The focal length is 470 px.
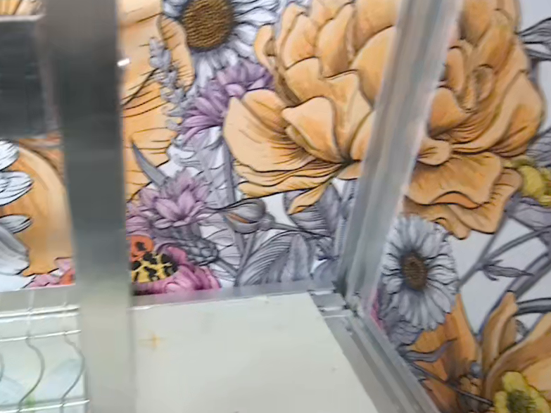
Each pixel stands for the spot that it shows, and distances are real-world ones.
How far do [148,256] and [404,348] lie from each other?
1.052 feet

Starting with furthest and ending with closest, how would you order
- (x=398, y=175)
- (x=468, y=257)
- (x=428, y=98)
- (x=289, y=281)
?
(x=289, y=281) → (x=398, y=175) → (x=428, y=98) → (x=468, y=257)

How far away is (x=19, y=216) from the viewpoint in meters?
0.482

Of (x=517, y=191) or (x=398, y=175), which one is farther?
(x=398, y=175)

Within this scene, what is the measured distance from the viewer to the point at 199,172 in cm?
54.0

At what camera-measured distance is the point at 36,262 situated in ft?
1.699

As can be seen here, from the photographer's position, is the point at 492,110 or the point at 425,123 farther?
the point at 425,123

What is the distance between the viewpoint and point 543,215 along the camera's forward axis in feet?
1.448

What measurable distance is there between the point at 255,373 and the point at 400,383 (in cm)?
16.4

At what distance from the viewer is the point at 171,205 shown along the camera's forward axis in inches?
21.53

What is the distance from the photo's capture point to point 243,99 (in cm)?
51.9

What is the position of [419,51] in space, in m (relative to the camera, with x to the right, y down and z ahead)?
(0.131, -0.141, 0.533)

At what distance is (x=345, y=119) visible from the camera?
57.5 centimetres

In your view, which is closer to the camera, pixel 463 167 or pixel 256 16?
pixel 256 16

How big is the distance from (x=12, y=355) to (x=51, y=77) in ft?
1.260

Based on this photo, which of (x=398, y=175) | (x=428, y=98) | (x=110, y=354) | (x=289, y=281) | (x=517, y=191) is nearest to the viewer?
(x=110, y=354)

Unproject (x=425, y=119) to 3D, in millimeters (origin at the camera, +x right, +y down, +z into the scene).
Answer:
(144, -82, 557)

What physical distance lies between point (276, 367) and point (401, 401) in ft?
0.424

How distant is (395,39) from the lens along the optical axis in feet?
1.775

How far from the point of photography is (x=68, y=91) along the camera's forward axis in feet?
0.401

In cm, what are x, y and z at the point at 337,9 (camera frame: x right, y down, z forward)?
(5.2, -18.0, 51.3)

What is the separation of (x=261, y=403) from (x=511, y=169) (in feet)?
0.950

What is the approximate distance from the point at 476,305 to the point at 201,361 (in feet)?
0.875
